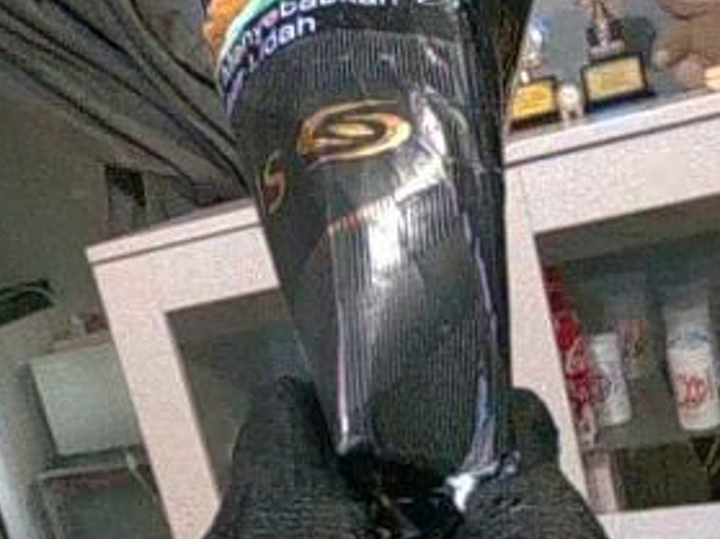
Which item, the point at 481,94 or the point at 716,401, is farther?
the point at 716,401

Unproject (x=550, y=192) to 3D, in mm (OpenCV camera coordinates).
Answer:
(161, -64, 896)

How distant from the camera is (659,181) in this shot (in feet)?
2.866

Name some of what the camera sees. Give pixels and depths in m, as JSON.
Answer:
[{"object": "dark snack wrapper", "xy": [380, 246], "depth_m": 0.102}]

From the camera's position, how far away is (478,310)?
9.8cm

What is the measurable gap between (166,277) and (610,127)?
42.4cm

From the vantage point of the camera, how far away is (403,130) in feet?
0.373

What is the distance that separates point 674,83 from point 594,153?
25.2cm

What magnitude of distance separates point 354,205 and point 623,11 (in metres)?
1.083

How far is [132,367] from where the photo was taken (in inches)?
39.91

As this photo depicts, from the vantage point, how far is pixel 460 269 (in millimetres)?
101

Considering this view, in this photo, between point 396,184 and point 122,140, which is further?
point 122,140

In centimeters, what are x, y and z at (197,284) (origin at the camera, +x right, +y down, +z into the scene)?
(-15.4, 1.5, 98.4)

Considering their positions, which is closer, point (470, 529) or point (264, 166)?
point (470, 529)

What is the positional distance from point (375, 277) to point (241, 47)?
0.043 meters

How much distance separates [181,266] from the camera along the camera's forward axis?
0.984m

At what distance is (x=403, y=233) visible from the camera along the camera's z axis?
0.103 m

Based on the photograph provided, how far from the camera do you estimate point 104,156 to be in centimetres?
127.4
